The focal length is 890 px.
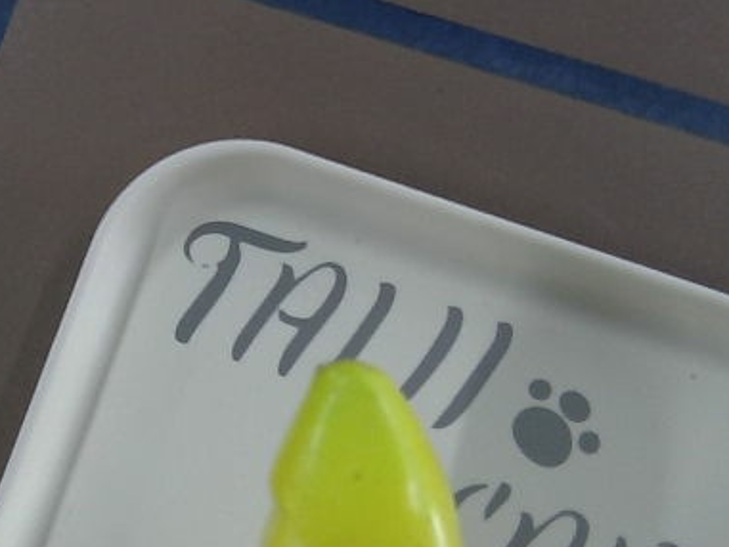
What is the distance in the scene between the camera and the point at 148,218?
7.85 inches

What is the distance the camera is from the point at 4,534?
18.4 cm

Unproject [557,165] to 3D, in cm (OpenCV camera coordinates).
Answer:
(4.6, -2.6, 22.0)

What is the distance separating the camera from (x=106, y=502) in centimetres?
19.2

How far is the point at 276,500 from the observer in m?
0.146

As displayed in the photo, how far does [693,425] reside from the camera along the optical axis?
0.685ft

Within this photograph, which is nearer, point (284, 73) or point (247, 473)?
point (247, 473)

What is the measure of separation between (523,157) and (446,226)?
0.028 meters

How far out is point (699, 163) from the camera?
22.3 cm

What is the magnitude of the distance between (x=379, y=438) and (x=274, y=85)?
10.8 cm

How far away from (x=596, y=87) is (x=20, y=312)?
14.8 centimetres

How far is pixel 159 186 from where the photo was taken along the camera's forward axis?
0.649 feet

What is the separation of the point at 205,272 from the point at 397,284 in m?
0.044

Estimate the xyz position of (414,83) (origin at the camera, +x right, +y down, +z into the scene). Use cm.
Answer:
(1.2, -4.6, 22.0)

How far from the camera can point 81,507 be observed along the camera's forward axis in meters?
0.191

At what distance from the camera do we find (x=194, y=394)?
19.8 cm

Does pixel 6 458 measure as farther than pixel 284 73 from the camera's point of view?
No

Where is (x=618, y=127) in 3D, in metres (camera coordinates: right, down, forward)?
(0.061, -0.035, 0.223)

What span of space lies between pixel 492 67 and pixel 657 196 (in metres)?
0.050

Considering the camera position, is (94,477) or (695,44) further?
(695,44)

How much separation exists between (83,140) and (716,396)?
159mm
